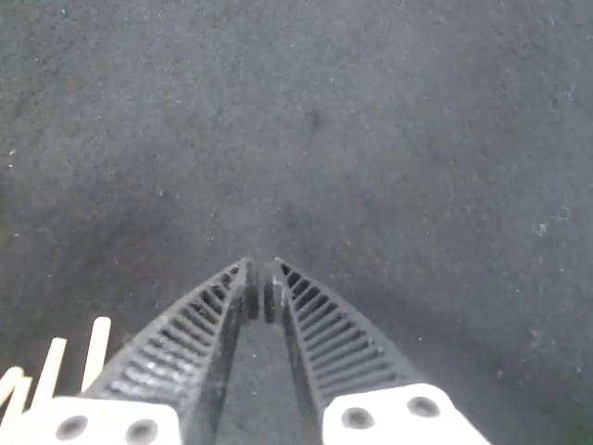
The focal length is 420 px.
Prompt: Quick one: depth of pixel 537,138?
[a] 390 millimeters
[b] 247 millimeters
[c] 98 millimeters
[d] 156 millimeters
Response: [d] 156 millimeters

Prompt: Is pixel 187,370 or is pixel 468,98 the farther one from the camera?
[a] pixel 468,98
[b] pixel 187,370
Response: [a] pixel 468,98

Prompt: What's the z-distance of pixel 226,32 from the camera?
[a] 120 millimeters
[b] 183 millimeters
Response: [b] 183 millimeters

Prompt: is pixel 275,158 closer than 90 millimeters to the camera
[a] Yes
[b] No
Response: [b] No

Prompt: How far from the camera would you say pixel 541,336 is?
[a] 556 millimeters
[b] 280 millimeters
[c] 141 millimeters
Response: [c] 141 millimeters

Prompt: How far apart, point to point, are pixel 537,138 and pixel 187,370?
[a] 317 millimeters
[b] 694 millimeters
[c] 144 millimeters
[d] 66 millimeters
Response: [c] 144 millimeters

